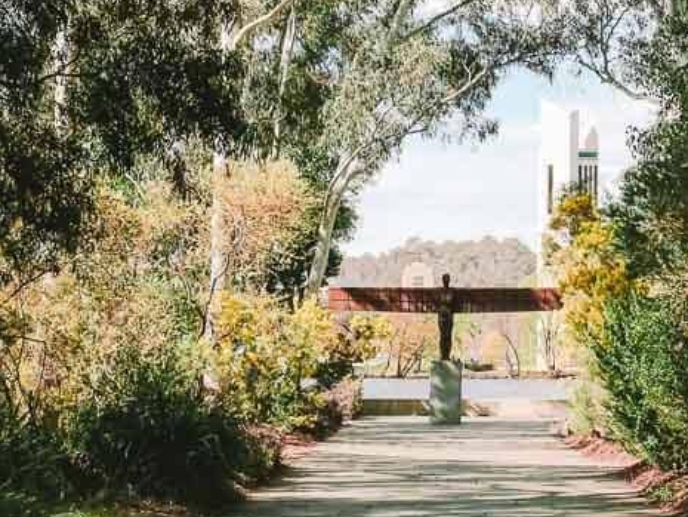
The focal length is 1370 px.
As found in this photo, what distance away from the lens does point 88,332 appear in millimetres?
12814

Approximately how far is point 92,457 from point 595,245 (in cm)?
862

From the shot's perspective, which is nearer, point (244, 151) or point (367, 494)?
point (244, 151)

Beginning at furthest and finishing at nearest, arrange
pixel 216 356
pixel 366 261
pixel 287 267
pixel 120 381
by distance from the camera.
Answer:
pixel 366 261 → pixel 287 267 → pixel 216 356 → pixel 120 381

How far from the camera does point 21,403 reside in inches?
444

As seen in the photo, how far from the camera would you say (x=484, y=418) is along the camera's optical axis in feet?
82.1

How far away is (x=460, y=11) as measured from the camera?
25937 mm

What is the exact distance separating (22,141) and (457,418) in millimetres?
16718

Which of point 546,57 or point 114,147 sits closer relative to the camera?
point 114,147

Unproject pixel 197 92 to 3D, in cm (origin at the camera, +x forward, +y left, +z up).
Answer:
(762, 80, 91)

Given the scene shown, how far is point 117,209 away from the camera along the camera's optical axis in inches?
535

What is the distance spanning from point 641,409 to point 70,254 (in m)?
7.06

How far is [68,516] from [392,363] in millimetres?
29604

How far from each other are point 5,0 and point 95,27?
0.85m

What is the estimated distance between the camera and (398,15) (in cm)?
2465

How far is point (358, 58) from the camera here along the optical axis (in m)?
25.7

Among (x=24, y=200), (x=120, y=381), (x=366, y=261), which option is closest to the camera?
(x=24, y=200)

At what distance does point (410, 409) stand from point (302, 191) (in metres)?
7.66

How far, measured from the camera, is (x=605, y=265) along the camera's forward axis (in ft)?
57.8

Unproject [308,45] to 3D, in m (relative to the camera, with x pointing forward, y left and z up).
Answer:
(27.15, 0.69, 4.19)

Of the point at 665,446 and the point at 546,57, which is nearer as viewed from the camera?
the point at 665,446

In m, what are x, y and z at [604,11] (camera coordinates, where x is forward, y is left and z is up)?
(24.55, -4.71, 4.47)

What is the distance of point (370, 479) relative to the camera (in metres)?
14.1
